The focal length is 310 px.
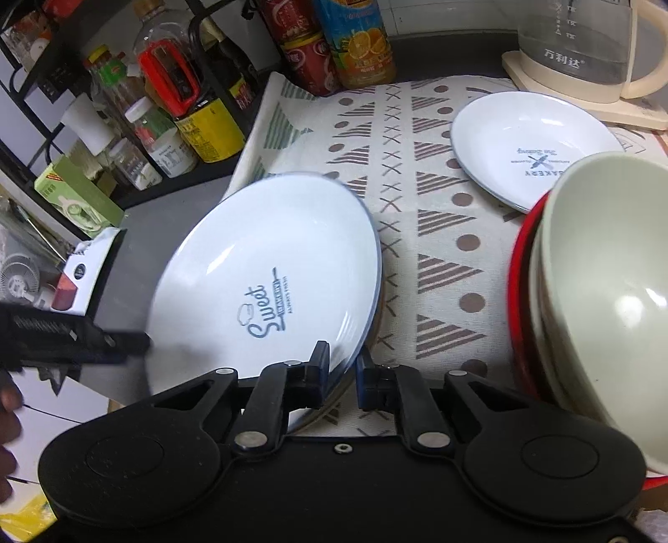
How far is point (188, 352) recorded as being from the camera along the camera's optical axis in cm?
19.4

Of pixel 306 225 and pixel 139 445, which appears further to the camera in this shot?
pixel 306 225

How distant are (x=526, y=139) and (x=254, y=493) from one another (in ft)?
1.069

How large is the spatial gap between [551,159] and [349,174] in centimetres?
19.7

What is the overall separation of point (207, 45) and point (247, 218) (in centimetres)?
23.2

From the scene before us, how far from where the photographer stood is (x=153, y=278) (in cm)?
32.2

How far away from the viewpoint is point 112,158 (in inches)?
13.42

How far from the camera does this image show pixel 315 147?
1.075ft

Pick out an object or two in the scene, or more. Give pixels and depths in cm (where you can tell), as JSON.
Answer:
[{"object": "small plate", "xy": [530, 146], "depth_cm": 24.0}, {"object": "patterned cloth", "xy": [439, 259], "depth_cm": 21.9}, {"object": "kettle", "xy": [585, 46]}, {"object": "large plate", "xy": [267, 267], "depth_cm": 21.6}]

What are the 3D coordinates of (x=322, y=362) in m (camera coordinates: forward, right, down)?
(0.114, -0.008, 0.033)

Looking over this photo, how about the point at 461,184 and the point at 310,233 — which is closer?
the point at 310,233

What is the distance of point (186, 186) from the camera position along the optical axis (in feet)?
1.270

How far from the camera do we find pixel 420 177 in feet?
0.864

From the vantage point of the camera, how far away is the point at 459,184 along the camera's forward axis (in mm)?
247

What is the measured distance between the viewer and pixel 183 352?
19.2cm

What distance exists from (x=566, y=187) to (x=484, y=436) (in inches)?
4.32

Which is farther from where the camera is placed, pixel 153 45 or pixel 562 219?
pixel 153 45

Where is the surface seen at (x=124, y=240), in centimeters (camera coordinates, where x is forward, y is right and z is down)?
(39.0, -33.6, -5.4)
